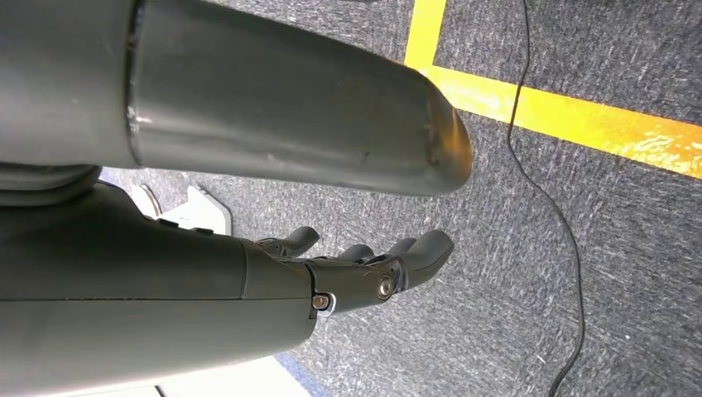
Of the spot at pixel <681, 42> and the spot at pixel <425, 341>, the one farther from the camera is the spot at pixel <425, 341>.
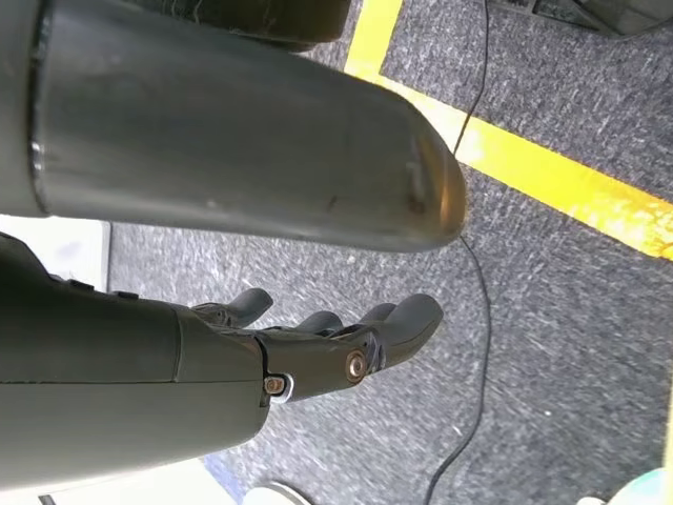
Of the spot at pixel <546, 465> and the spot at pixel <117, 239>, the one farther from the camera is the spot at pixel <117, 239>.
